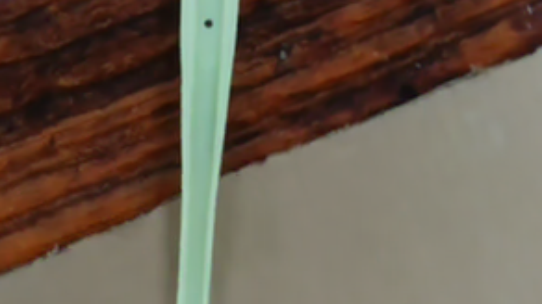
Question: So how far away from us is the spot at <294, 275> in this picture?
Answer: ~32.9 cm

Question: Calculate the distance from the spot at <93, 132> to the spot at <429, 149>.
Answer: ~13.1 cm

Question: Roughly how far is the spot at <464, 63> from the spot at <314, 15> in the actual scene?
Answer: ~6.2 cm

Question: Guess how far the spot at <140, 160> is from the lens.
Answer: ~32.0 cm

